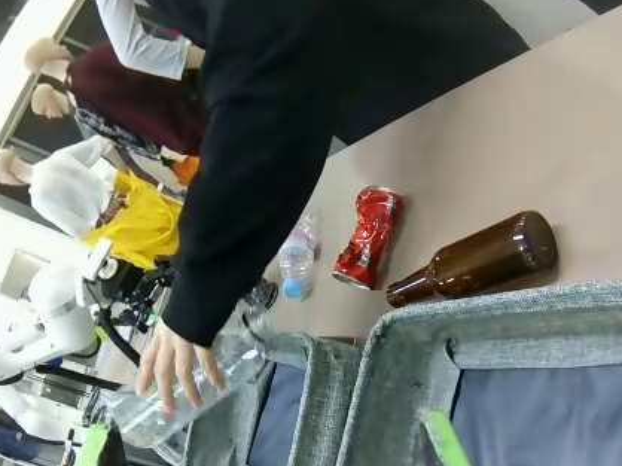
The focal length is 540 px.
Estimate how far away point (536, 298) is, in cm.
31.4
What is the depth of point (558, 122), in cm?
44.5
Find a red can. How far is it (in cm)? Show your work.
Pixel: (377, 203)
Endpoints: (352, 285), (384, 187)
Apparent span = √((384 − 352)² + (285 − 187)²) = 103 px
Actual span ≈ 12.7 cm
Distance from the camera = focal length × actual span ÷ apparent span = 540 × 12.7 ÷ 103 = 66.6 cm
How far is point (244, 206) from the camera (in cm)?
53.6
